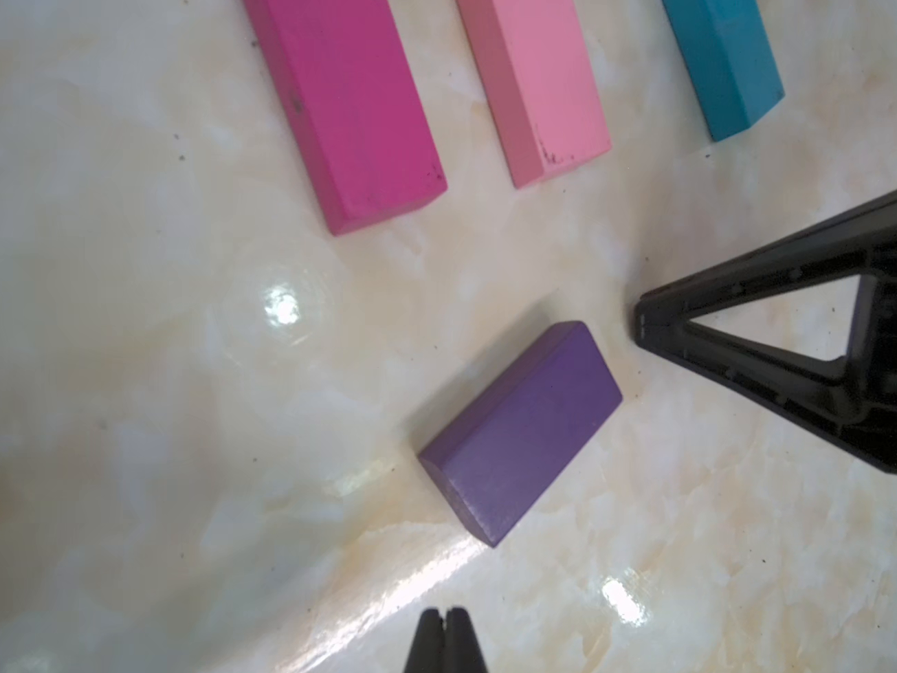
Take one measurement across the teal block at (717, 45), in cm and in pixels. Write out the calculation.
True span: about 3.1 cm
Edge pixels: (683, 58), (764, 30)
Span in pixels = sqrt((764 - 683)^2 + (58 - 30)^2) = 86 px
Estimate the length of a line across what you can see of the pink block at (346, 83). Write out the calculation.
True span: about 3.0 cm
Edge pixels: (283, 105), (407, 63)
Span in pixels = sqrt((407 - 283)^2 + (105 - 63)^2) = 131 px
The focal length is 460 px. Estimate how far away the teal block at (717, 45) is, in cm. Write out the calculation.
Depth = focal length * true span / span in pixels = 460 * 3.1 / 86 = 16.6 cm
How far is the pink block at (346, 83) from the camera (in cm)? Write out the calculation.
Depth = focal length * true span / span in pixels = 460 * 3.0 / 131 = 10.5 cm
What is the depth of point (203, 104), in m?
0.103
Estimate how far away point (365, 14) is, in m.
0.105
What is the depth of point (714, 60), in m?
0.166
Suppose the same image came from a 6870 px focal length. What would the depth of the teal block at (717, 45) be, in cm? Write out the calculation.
Depth = focal length * true span / span in pixels = 6870 * 3.1 / 86 = 247.6 cm
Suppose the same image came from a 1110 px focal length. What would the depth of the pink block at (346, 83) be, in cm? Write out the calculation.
Depth = focal length * true span / span in pixels = 1110 * 3.0 / 131 = 25.4 cm
